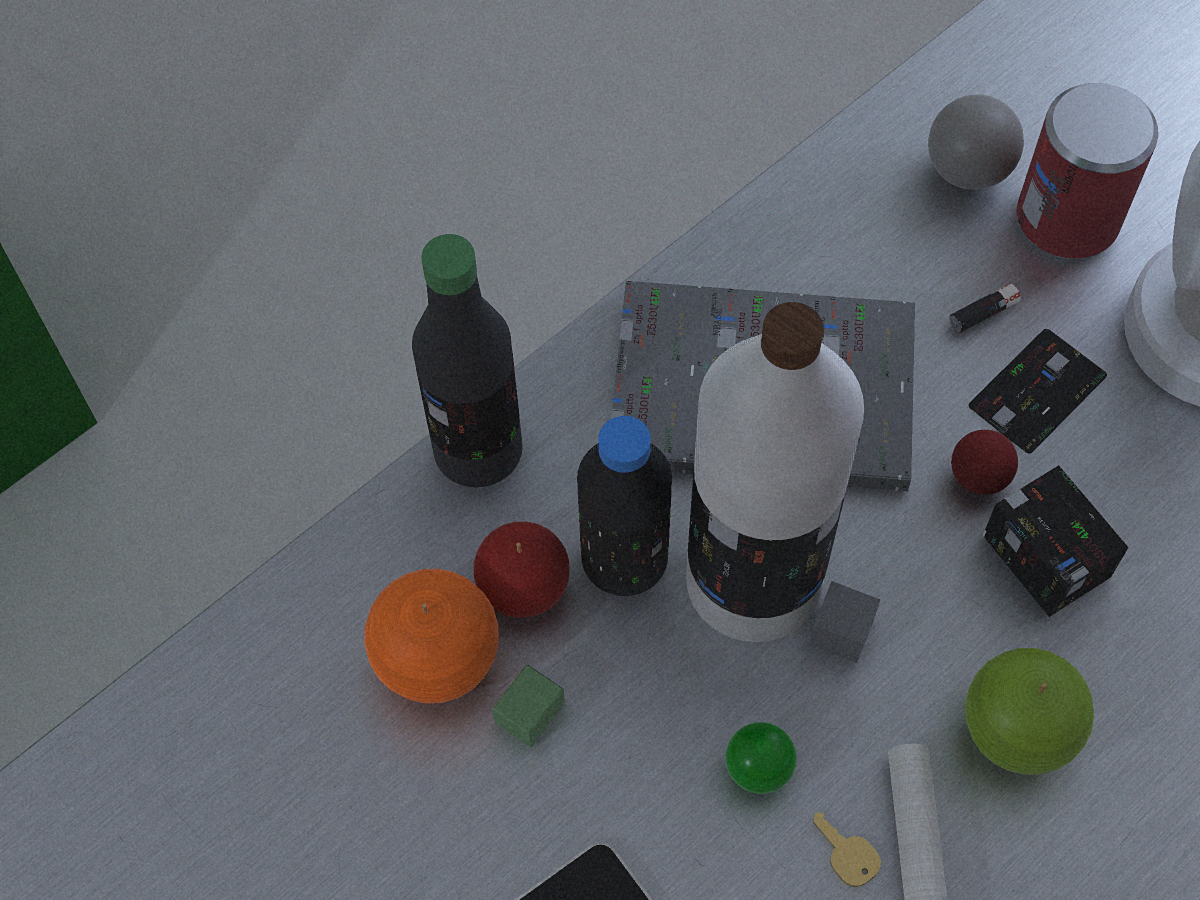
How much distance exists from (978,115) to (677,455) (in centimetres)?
32.2

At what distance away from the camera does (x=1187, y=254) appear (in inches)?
45.00

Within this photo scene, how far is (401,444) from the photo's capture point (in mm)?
2290

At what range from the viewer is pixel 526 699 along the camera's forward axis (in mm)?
1115

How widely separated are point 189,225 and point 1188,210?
1.593 metres

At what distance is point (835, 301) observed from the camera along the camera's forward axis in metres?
1.256

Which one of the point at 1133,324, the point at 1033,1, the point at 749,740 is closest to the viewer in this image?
the point at 749,740

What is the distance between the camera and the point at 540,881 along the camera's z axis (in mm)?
1084

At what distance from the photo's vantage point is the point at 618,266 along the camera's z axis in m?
2.408

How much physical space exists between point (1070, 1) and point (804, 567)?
0.578 meters

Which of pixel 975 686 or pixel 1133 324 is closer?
pixel 975 686

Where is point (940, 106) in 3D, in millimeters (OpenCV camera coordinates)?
(252, -254, 1353)

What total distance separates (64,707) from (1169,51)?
1432 millimetres

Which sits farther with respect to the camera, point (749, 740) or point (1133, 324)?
point (1133, 324)

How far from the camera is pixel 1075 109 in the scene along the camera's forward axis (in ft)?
3.980

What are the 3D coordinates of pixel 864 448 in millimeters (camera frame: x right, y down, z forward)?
(174, -1, 1203)

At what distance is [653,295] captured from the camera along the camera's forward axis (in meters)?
1.260
